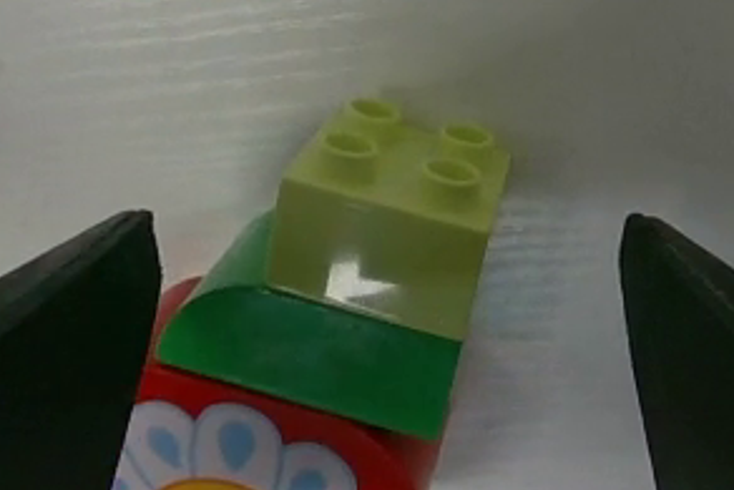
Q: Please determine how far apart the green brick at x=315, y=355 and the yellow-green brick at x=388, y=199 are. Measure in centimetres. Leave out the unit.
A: 2.9
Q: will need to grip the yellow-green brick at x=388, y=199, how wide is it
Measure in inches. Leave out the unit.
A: 1.2
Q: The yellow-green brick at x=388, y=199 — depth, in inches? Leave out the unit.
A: 5.6
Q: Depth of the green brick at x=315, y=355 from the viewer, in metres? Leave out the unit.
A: 0.151
